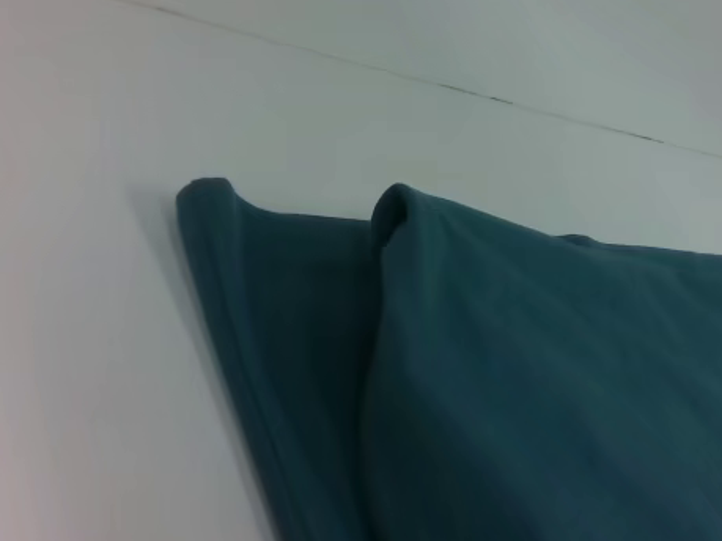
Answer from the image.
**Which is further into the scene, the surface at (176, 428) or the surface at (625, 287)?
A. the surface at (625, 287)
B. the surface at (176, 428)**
A.

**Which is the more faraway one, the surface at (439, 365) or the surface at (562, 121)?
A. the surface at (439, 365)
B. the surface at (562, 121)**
B.

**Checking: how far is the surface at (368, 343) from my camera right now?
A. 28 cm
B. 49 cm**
A.

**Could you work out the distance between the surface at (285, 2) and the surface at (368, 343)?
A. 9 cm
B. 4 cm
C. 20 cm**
C.

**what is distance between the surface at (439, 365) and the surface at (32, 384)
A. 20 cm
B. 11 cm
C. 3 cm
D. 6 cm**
B.

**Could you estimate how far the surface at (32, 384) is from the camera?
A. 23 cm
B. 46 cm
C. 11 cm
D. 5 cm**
A.

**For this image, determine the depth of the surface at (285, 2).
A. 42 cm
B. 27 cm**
A.

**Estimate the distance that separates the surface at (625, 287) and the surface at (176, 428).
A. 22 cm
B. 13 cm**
A.

